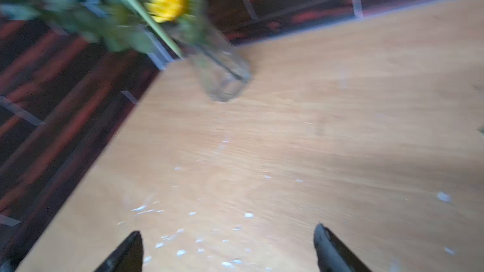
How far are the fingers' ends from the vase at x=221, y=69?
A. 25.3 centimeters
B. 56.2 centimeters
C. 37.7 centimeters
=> C.
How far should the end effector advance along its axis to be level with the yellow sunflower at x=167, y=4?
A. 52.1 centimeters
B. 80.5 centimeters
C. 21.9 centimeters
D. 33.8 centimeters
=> D.
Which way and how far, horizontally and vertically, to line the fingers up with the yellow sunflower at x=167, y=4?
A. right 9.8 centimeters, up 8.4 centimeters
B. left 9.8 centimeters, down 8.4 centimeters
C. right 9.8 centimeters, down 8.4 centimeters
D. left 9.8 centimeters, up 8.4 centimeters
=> D.
